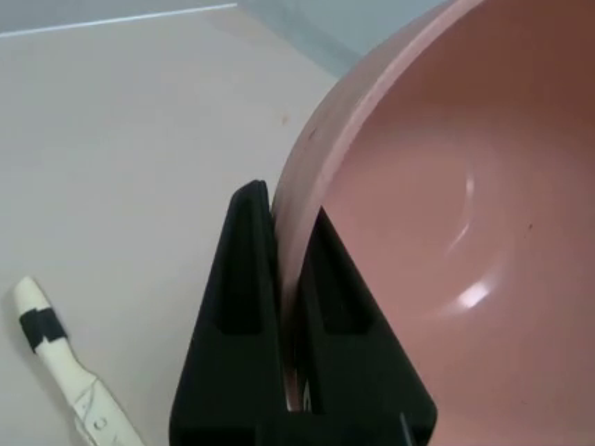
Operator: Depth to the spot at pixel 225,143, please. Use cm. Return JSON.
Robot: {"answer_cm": 52.5}
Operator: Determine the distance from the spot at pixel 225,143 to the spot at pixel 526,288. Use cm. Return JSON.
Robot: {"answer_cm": 40.8}
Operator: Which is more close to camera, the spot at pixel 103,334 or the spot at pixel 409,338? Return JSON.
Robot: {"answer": "spot at pixel 409,338"}
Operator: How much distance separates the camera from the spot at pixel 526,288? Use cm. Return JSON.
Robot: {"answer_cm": 17.1}
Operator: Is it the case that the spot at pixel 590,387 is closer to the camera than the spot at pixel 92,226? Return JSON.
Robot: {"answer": true}
